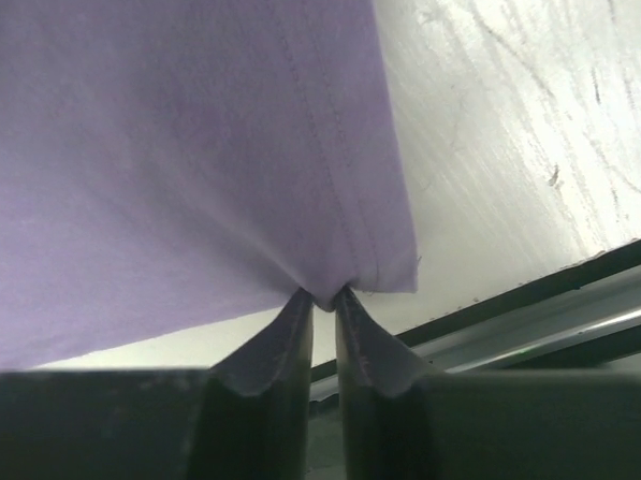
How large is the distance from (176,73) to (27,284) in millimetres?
101

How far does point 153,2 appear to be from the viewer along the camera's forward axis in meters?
0.085

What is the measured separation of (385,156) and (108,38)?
70 millimetres

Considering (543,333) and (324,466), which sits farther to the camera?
(324,466)

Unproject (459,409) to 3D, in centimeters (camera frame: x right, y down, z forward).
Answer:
(1.0, 1.2, 3.0)

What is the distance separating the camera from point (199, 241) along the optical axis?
0.130m

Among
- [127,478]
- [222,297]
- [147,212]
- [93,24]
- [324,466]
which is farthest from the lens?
[324,466]

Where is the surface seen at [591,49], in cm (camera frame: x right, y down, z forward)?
(5.9, -4.2, 8.8)

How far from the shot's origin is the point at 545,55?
90 mm

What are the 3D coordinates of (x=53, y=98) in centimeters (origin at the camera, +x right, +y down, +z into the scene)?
(-6.5, -3.4, 10.0)

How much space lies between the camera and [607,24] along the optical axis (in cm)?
8.5

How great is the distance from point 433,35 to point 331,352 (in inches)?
5.21

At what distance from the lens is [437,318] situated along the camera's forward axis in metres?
0.158

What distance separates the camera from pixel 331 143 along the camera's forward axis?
0.346 feet

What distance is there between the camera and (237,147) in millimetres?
108

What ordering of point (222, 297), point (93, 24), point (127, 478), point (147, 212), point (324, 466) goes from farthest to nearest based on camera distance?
point (324, 466), point (222, 297), point (147, 212), point (93, 24), point (127, 478)

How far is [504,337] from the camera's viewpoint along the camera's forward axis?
171mm

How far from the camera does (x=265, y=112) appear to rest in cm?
10.0

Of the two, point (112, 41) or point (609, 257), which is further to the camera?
point (609, 257)

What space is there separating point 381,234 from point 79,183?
0.290 feet

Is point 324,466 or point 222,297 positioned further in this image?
point 324,466

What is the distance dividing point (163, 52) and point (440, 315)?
0.408 ft

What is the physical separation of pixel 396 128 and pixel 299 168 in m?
0.027
